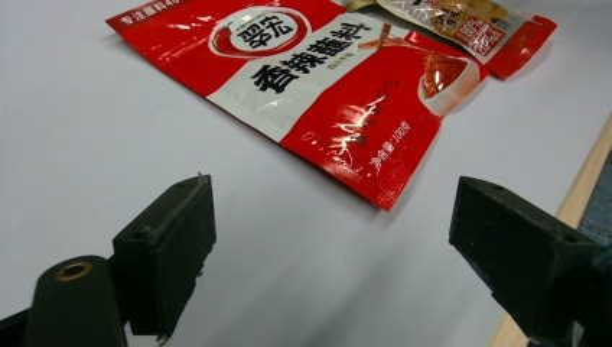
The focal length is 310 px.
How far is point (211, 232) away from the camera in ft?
0.309

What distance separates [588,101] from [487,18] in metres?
0.094

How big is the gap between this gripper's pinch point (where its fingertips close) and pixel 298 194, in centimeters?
4.5

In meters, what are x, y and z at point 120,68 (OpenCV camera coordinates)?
(-0.121, -0.068, 0.202)

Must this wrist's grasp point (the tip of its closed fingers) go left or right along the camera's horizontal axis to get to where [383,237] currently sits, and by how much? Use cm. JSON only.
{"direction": "right", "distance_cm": 2.6}

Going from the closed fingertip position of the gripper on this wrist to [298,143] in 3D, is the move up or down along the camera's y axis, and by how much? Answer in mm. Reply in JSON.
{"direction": "up", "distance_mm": 23}

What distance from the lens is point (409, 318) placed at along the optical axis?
127mm

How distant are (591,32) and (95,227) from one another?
406mm

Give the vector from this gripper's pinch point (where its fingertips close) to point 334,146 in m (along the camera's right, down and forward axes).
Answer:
(0.005, -0.021, 0.046)

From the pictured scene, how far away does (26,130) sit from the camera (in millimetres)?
168

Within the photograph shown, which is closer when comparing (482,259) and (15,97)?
(482,259)

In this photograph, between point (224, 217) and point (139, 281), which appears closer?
point (139, 281)

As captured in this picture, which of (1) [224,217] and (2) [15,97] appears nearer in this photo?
(1) [224,217]

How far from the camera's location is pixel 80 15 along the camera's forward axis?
0.771 feet

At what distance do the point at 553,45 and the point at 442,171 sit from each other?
0.191m

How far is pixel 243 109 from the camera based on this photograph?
0.181 m

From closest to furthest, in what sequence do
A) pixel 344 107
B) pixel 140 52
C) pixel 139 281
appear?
pixel 139 281, pixel 344 107, pixel 140 52

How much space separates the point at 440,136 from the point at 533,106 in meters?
0.082

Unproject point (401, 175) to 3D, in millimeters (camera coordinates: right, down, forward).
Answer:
(48, 1, 156)

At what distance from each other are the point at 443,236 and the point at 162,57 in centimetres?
20.3

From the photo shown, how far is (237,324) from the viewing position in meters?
0.121

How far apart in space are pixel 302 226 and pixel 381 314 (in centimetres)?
5.0

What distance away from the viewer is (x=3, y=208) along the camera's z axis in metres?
0.142

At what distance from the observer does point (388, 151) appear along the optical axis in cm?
15.9

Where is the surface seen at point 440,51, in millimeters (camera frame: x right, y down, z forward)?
(97, -88, 224)

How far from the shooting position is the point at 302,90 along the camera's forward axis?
183 millimetres

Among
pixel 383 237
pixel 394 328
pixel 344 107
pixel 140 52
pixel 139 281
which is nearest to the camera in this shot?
pixel 139 281
